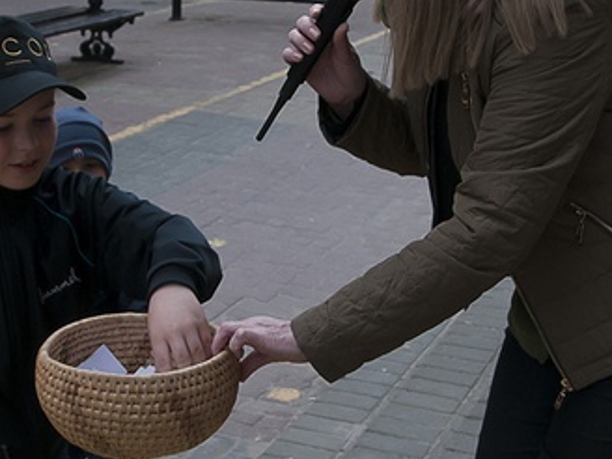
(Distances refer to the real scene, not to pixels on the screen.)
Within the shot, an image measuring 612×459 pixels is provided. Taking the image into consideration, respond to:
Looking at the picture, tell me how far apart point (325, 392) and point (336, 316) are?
9.36 ft

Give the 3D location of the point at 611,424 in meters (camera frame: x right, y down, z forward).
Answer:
(0.54, 0.35, 2.30)

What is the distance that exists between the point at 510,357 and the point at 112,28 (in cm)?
1007

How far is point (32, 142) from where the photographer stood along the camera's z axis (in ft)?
7.82

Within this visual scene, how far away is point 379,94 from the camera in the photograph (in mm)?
2626

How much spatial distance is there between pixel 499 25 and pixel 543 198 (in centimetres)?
30

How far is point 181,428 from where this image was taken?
2.05 meters

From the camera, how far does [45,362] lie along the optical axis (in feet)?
6.93

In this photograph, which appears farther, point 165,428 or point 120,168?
point 120,168

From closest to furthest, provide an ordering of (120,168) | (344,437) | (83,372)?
(83,372) < (344,437) < (120,168)

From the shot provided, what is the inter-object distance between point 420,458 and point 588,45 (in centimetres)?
254

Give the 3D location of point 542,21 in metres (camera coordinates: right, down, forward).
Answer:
(0.38, -0.34, 2.05)

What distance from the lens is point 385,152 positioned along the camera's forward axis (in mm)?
2663

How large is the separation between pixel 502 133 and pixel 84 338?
0.84 m

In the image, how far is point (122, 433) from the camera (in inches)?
79.8

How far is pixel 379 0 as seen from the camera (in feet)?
7.62

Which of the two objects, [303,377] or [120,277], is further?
[303,377]

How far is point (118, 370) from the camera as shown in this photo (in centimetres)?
228

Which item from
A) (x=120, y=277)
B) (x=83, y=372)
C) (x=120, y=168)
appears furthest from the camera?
(x=120, y=168)

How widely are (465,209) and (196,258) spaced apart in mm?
562

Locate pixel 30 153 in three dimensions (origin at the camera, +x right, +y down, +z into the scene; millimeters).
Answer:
(-528, -145, 2384)

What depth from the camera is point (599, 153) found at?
218cm

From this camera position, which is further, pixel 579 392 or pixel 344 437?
pixel 344 437
